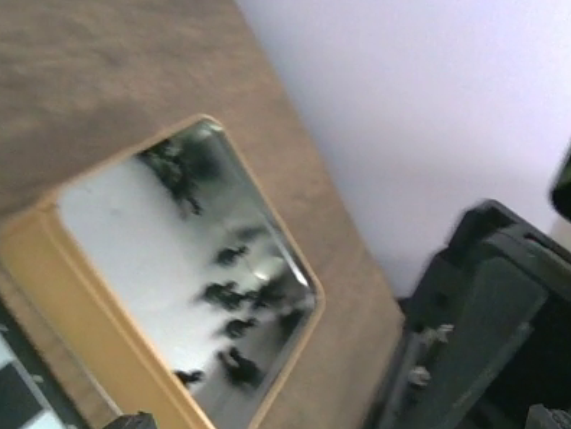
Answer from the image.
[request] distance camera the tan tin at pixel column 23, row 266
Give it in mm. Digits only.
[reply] 320
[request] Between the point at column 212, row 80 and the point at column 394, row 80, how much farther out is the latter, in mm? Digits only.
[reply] 114
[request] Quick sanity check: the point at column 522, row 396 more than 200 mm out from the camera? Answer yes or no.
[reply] no
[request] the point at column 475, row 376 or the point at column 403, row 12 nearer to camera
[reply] point at column 475, row 376
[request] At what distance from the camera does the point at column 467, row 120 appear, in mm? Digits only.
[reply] 669
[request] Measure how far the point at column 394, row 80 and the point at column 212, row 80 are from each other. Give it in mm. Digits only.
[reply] 236
